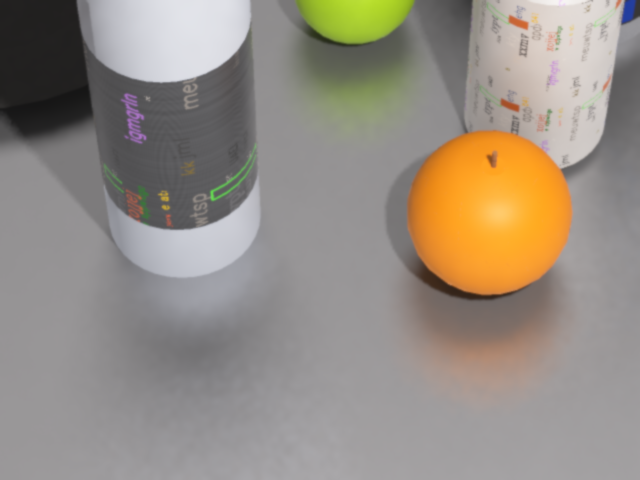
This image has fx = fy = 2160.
Question: Is the spot at pixel (312, 165) or the spot at pixel (114, 1) the nearer one?
[a] the spot at pixel (114, 1) [b] the spot at pixel (312, 165)
Answer: a

Question: what depth is the spot at pixel (259, 113) at
[a] 58.4 cm [b] 112.3 cm [c] 215.9 cm [d] 415.3 cm
Answer: b

Question: Tell me the distance between the spot at pixel (538, 50) and the spot at pixel (114, 1).
[a] 12.2 cm [b] 38.7 cm [c] 21.8 cm [d] 6.9 cm
Answer: c

Question: Report the point-to-point distance between the spot at pixel (410, 150) and the spot at pixel (376, 153).
[a] 3.7 cm [b] 1.8 cm
Answer: b

